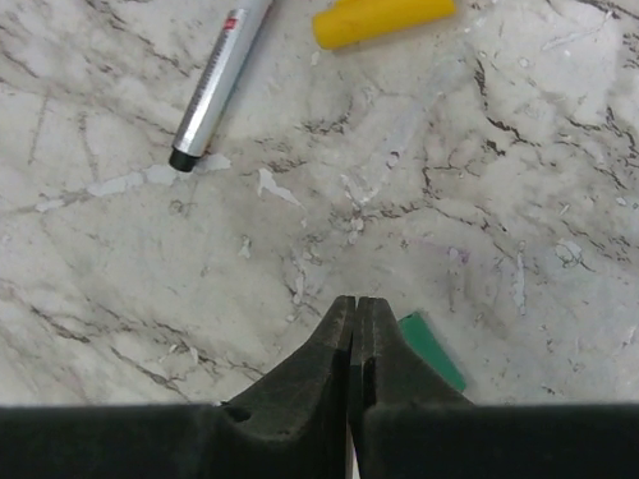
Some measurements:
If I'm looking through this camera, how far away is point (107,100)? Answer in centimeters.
20.9
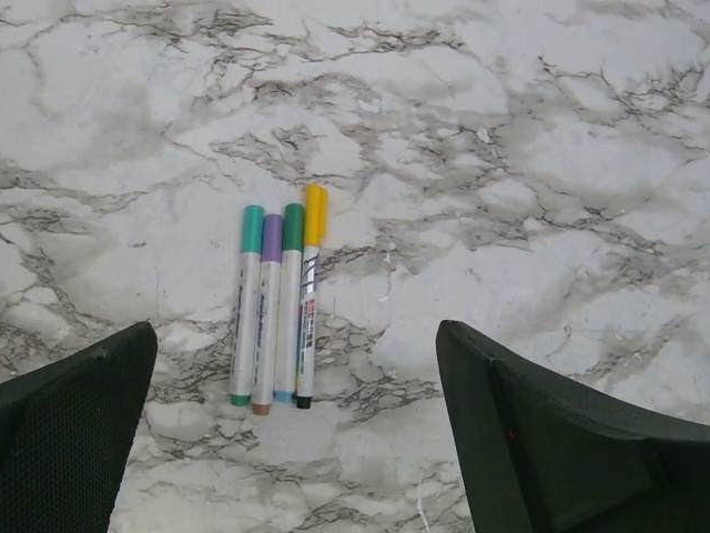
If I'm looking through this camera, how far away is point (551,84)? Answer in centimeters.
37.7
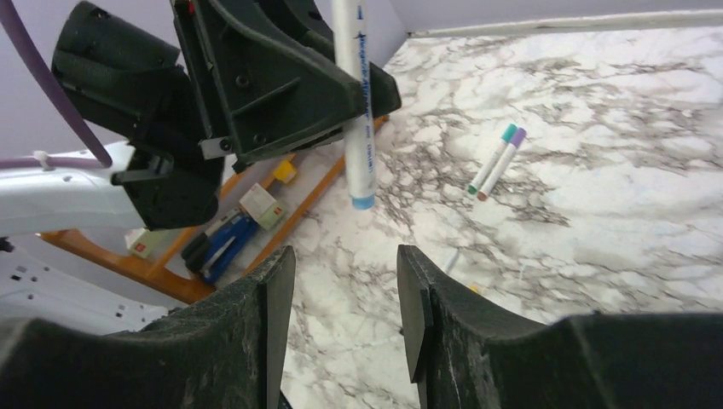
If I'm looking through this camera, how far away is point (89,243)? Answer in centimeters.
54.6
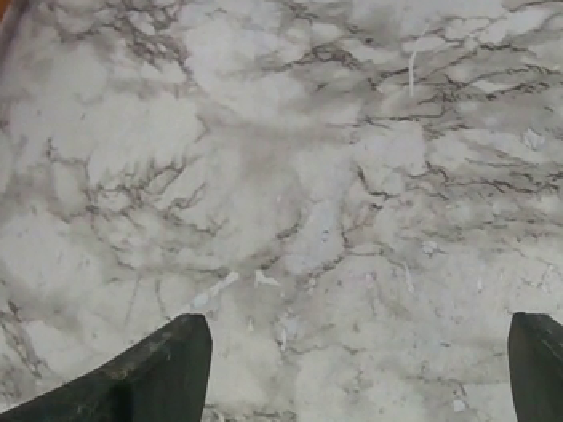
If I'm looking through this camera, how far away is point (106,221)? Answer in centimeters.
47.1
